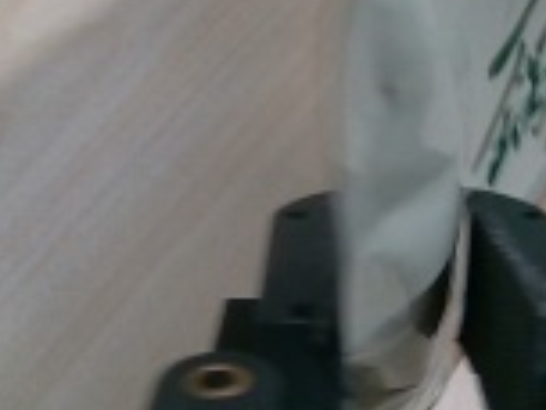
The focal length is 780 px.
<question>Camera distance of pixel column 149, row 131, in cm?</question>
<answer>19.0 centimeters</answer>
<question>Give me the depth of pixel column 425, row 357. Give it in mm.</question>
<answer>93 millimeters</answer>
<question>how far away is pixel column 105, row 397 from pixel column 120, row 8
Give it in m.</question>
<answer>0.104 meters</answer>
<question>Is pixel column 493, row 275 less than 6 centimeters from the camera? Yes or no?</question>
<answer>No</answer>
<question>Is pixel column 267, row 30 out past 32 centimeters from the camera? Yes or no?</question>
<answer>No</answer>
